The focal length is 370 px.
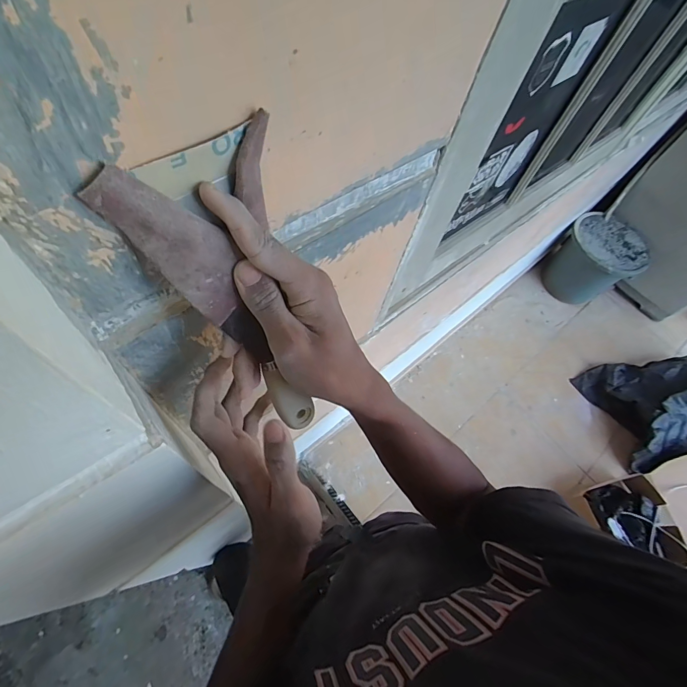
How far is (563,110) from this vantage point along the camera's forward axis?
0.53 metres

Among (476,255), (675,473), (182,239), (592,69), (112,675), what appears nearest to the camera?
(182,239)

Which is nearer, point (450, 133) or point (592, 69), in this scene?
point (450, 133)

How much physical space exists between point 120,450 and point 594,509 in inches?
55.37

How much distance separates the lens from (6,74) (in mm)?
113

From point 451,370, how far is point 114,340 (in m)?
1.32

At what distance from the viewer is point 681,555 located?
1.18 meters

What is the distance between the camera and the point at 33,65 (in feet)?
0.38

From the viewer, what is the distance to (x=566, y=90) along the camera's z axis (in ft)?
1.61

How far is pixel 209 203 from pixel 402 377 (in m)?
1.25

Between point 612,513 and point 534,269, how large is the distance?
3.403 ft

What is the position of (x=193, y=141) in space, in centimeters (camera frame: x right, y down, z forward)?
(-6.8, -9.1, 16.7)

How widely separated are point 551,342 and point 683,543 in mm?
784

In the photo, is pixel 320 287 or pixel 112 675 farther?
pixel 112 675

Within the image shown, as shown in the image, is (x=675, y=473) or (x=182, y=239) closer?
(x=182, y=239)

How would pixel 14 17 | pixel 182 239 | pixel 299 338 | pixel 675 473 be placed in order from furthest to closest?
pixel 675 473 > pixel 299 338 > pixel 182 239 > pixel 14 17

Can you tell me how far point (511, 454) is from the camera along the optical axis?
136.2cm

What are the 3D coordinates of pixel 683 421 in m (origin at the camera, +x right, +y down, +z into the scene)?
(1.244, 0.287, 1.364)

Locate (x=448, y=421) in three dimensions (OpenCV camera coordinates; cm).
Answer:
(38.9, 29.0, 138.0)

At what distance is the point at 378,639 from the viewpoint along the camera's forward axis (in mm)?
268

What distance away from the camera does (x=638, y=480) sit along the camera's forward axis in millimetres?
1274

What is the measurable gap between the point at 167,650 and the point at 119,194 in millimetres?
1491

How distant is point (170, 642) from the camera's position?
1.16 meters
